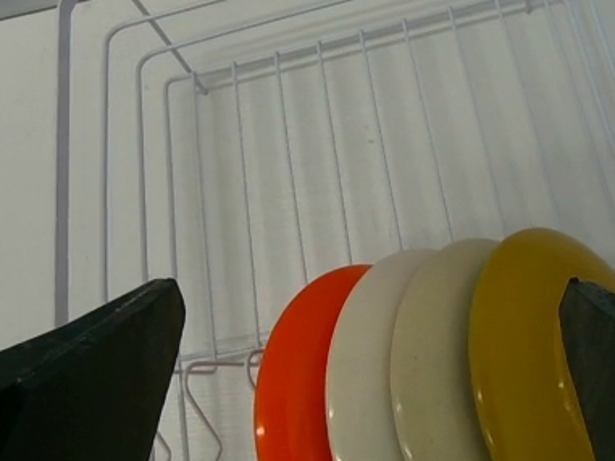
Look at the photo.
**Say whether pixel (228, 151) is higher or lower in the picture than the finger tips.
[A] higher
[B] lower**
[A] higher

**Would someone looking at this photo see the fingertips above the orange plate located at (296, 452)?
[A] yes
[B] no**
[A] yes

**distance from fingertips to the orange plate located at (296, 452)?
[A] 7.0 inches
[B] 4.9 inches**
[B] 4.9 inches

